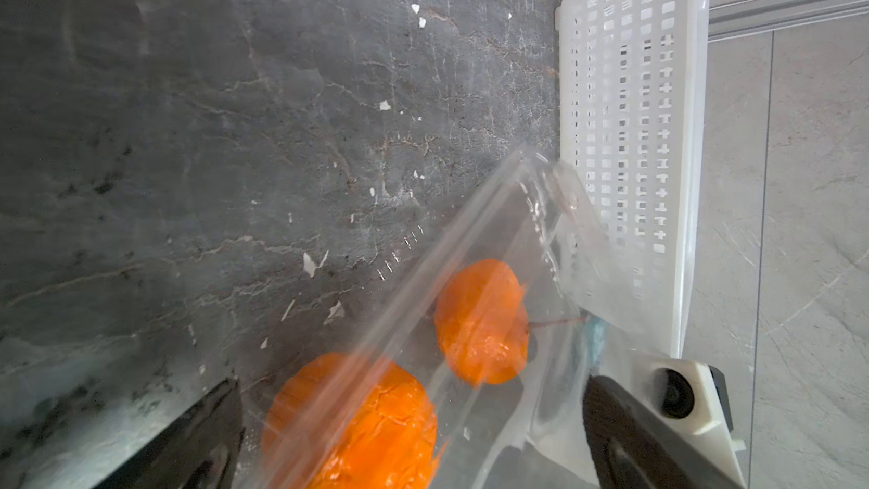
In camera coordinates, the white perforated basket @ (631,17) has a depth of 266 mm.
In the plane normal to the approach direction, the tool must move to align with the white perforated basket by 164 mm to the right and 88 mm up.
